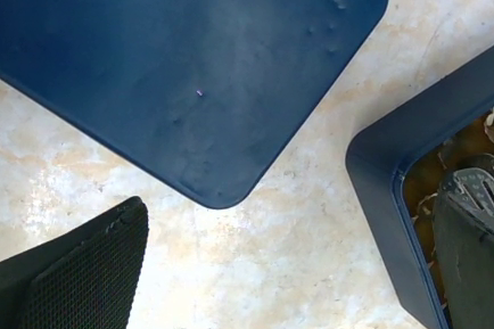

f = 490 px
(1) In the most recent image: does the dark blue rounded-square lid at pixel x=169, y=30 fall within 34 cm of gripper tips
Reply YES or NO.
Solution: YES.
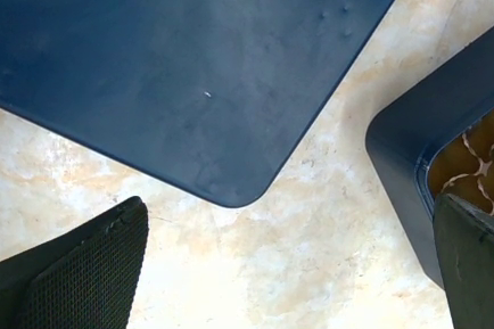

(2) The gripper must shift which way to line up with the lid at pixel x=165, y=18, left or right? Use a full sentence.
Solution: To grasp the lid at pixel x=165, y=18, the jaws have to slide left.
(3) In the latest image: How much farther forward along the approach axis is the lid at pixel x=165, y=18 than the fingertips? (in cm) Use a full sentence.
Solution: In the gripper's forward direction, the gap from the tips to the lid at pixel x=165, y=18 measures 11.9 cm.
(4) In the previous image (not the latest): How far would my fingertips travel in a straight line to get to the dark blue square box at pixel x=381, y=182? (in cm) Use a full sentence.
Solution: Distance from the claw tips to the dark blue square box at pixel x=381, y=182 is estimated at 17.3 cm.
